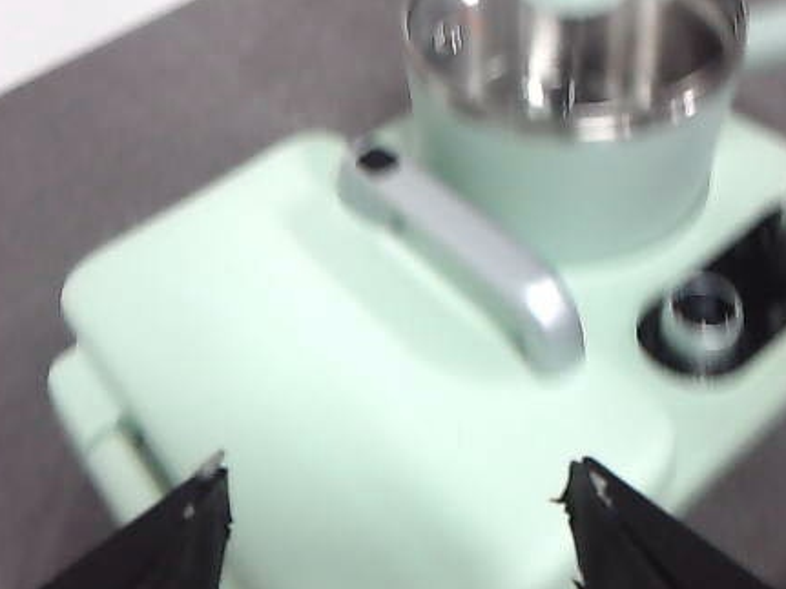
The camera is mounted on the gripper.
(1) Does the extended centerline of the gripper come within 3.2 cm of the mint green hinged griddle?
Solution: no
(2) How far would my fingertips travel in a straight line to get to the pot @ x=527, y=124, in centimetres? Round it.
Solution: 25 cm
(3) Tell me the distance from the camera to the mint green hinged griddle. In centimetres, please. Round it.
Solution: 35 cm
